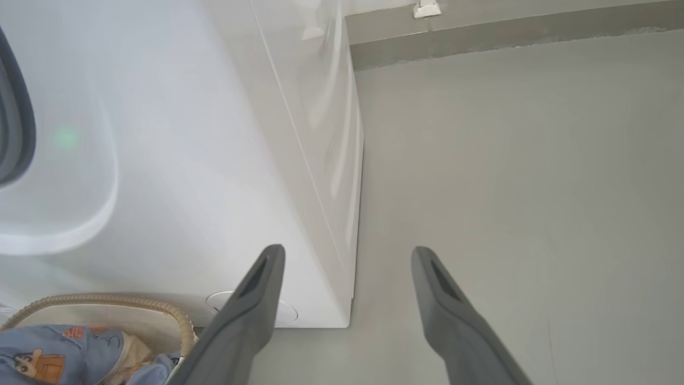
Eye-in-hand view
Operator: which one closer to camera, the spot at pixel <619, 376> or the spot at pixel <172, 97>? Format: JSON
Robot: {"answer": "spot at pixel <172, 97>"}
Operator: Depth to the spot at pixel <232, 102>, please. Give it in mm. Format: JSON
Robot: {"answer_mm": 170}
Operator: Quick one: depth of the spot at pixel <445, 117>? Give it in mm. Format: JSON
Robot: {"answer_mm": 684}
Operator: What's the 3D distance the spot at pixel <63, 299> to the spot at pixel <172, 97>? Give it in mm. Format: JSON
Robot: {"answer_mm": 360}
